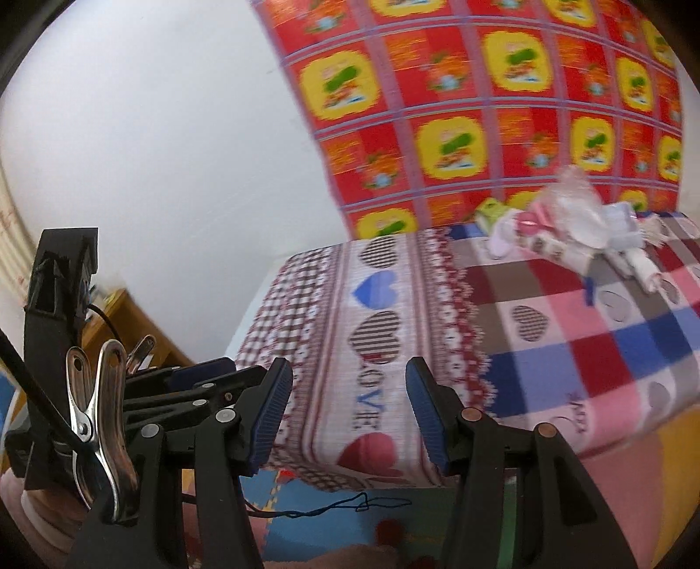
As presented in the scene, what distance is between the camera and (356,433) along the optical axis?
0.256m

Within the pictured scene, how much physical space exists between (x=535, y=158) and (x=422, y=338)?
372mm

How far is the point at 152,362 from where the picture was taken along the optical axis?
3.313 ft

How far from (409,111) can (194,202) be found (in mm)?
492

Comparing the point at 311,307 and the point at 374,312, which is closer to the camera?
the point at 374,312

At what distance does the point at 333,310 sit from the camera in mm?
408

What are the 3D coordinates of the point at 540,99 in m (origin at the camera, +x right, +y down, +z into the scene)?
(0.306, -0.314, 0.266)

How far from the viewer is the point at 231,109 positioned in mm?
367

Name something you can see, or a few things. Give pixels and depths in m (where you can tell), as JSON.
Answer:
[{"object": "red-and-yellow wall hanging", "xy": [503, 110], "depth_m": 0.303}, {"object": "patterned bedsheet", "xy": [372, 315], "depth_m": 0.378}, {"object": "foam floor mat", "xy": [306, 525]}]

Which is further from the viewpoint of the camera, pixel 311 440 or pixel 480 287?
pixel 480 287

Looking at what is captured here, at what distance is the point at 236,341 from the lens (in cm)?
43.4

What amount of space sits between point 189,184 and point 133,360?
479 mm

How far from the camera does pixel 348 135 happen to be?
0.381 metres

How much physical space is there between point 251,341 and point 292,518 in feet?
2.857

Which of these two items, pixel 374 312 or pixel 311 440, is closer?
pixel 311 440

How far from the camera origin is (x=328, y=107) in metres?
0.349

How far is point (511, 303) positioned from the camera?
12.16 inches

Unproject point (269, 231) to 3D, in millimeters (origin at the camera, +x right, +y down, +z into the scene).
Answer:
(-177, -133, 555)
